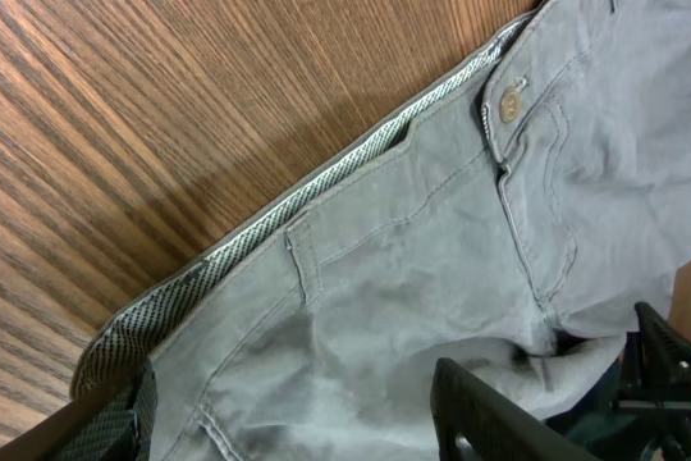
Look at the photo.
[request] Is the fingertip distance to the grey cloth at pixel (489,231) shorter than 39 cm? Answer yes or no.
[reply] yes
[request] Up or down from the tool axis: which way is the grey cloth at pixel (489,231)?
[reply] down
